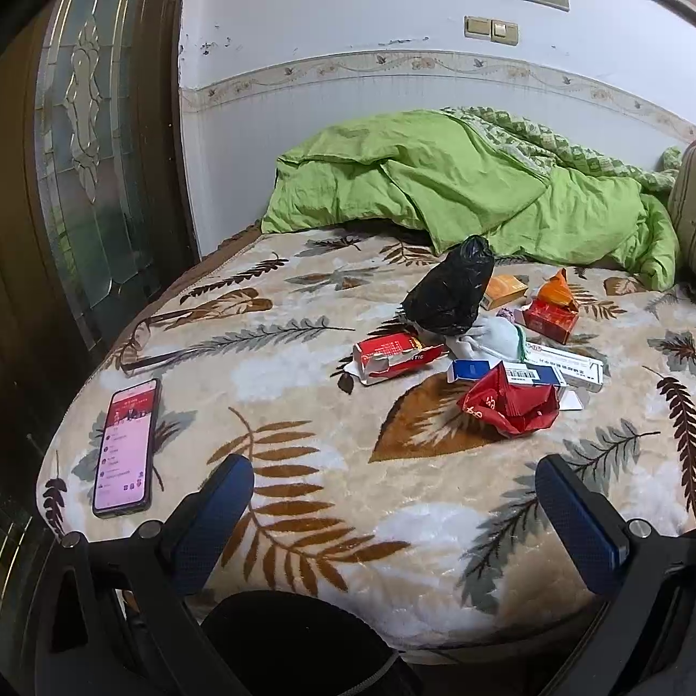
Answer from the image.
Ignoring the half of the frame that the red foil wrapper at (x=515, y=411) is in, which half remains to look at, left or right?
Answer: left
If I poke the red foil wrapper on its left side, will it slide toward the centre of the photo?
Answer: no
If you stood in front of the camera looking at it, would the white glove be on your left?
Answer: yes
Going by the picture, should the white glove be shifted left or right to make it more off-centre?
Answer: right
